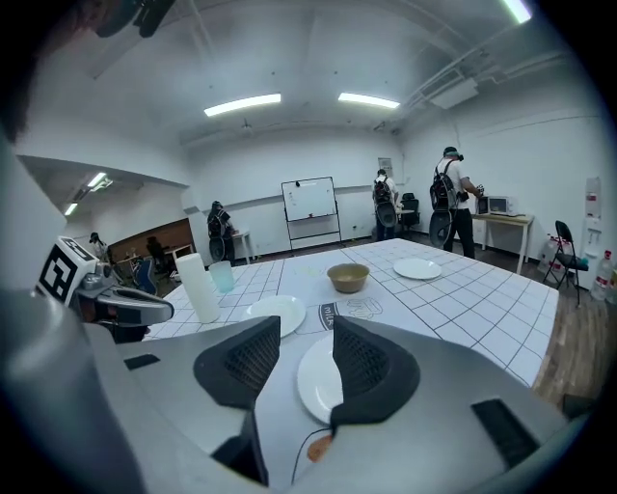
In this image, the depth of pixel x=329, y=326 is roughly 0.27 meters.
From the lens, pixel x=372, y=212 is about 3.80 meters away.
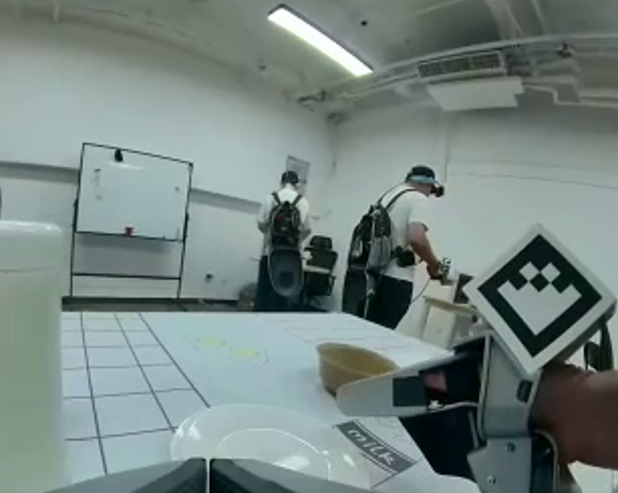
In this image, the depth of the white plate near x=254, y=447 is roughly 0.23 meters.
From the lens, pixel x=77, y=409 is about 0.20 meters away.
